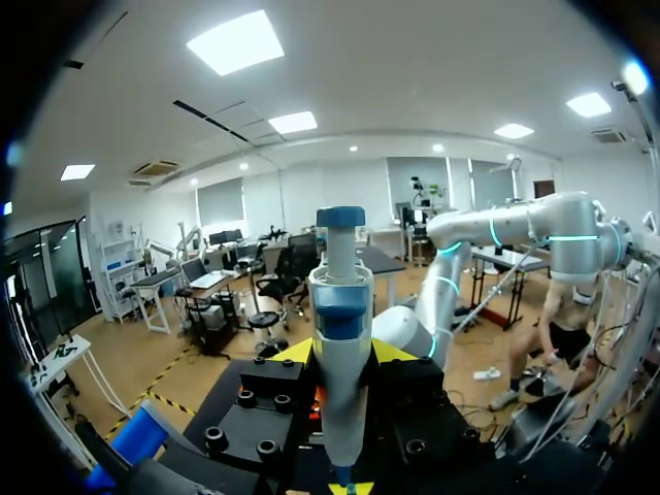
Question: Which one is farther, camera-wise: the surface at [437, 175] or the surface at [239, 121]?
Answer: surface at [437, 175]

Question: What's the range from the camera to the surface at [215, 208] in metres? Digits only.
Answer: 5.19

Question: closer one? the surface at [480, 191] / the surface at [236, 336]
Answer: surface at [236, 336]

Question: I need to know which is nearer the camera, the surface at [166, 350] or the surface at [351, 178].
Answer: surface at [166, 350]

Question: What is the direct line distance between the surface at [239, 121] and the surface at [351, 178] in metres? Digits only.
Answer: 3.21

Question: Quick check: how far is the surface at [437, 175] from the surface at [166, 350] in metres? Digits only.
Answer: 6.43

